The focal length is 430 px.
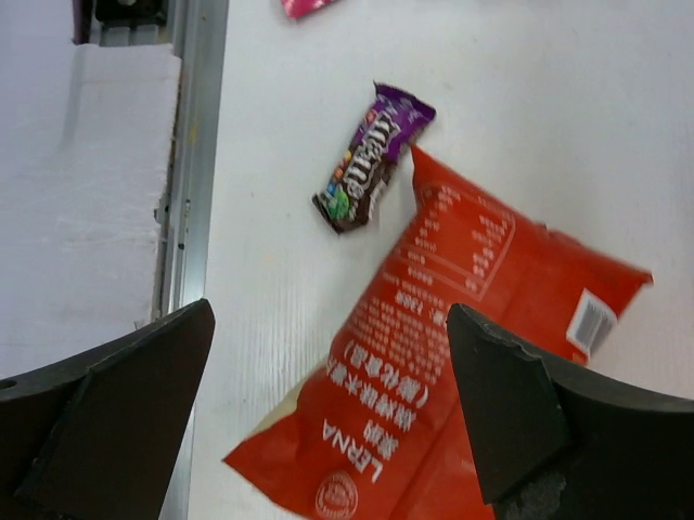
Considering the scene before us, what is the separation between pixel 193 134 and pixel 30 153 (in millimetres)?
161

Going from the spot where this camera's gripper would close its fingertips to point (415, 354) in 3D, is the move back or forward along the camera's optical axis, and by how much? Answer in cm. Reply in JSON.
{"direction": "forward", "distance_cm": 9.2}

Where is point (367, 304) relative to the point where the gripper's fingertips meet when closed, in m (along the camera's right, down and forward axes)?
(0.019, 0.008, 0.121)

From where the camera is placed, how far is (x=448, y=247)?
0.826 feet

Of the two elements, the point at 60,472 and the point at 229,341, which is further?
the point at 229,341

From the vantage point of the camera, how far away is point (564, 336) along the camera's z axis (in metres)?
0.245

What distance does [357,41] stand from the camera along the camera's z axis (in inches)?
14.89

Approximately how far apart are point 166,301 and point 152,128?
159 mm

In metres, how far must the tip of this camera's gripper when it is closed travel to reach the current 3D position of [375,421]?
0.119

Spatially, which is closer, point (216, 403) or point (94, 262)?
point (216, 403)

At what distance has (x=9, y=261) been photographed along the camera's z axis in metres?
0.380

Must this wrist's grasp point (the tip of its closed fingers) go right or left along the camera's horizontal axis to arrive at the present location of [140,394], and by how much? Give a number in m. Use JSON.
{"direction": "left", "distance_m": 0.042}

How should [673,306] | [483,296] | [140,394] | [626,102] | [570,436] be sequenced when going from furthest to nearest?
[626,102] > [673,306] > [483,296] > [140,394] > [570,436]

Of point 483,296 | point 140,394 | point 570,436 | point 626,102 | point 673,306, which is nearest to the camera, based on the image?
point 570,436

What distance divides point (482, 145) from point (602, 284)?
15.0 centimetres

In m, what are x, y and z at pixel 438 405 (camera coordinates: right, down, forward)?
(0.050, 0.077, 0.233)

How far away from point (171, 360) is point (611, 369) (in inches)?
12.48

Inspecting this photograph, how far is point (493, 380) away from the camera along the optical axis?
4.15 inches

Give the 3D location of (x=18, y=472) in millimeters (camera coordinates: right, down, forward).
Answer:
(-50, 31, 64)

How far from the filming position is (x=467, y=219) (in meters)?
0.256

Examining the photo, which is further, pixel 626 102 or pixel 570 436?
pixel 626 102

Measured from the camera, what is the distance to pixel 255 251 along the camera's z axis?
356 millimetres

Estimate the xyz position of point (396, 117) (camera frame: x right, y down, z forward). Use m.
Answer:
(0.038, -0.117, 0.333)

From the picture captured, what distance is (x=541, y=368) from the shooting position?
0.087m

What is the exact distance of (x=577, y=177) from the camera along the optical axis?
1.108 feet

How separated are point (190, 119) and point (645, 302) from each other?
413mm

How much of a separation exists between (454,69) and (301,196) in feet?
0.563
